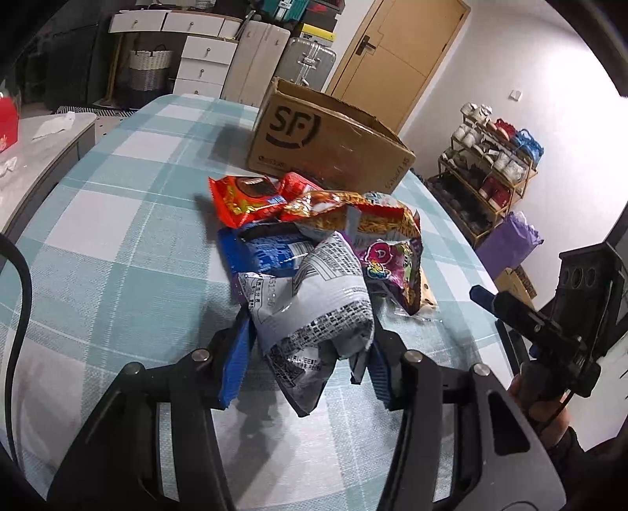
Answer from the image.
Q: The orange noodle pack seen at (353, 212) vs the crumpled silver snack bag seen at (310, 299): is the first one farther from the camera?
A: Yep
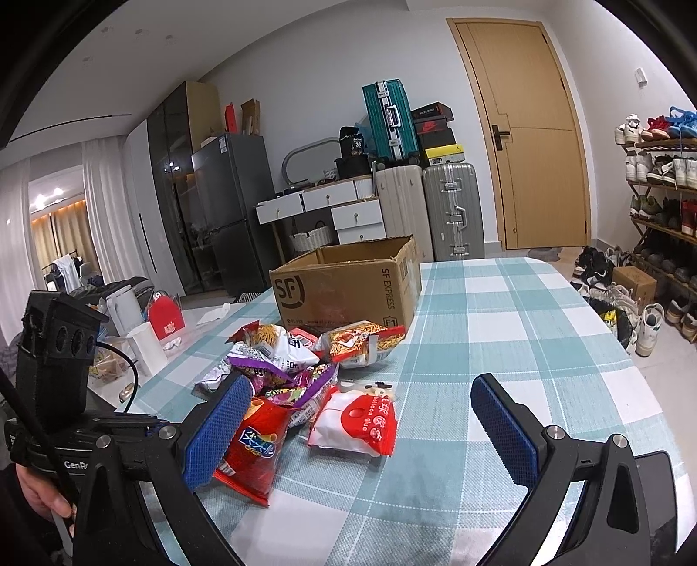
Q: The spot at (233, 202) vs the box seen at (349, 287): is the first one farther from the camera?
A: Yep
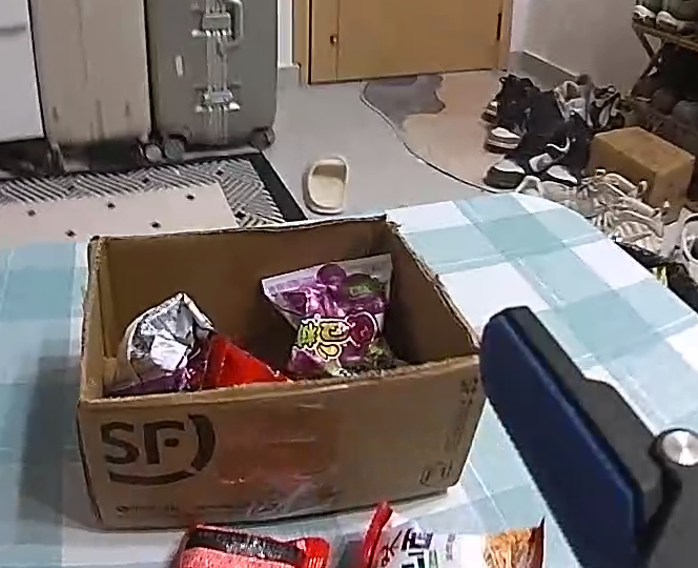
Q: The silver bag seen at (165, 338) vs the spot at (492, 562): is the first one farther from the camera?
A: Yep
